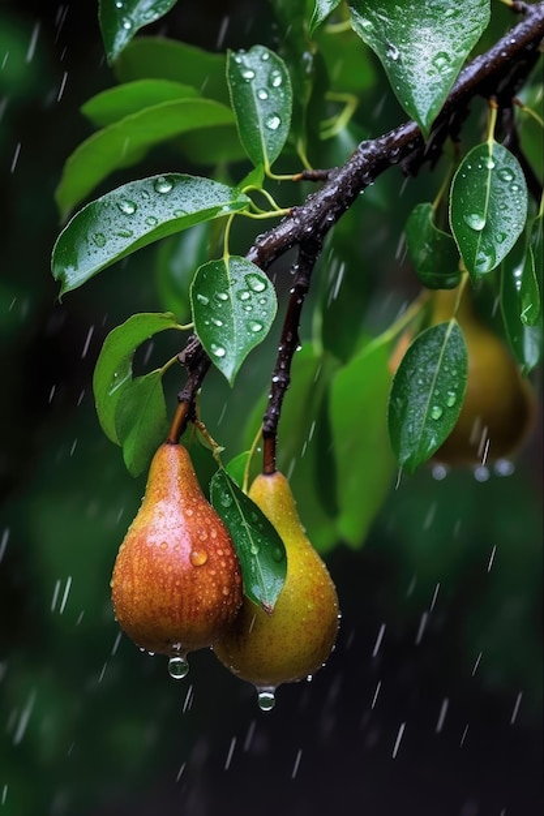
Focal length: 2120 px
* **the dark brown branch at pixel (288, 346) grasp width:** 7 millimeters
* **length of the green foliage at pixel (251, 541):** 59 millimeters
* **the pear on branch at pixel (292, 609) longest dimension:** 92 millimeters
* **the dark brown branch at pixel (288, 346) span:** 94 millimeters
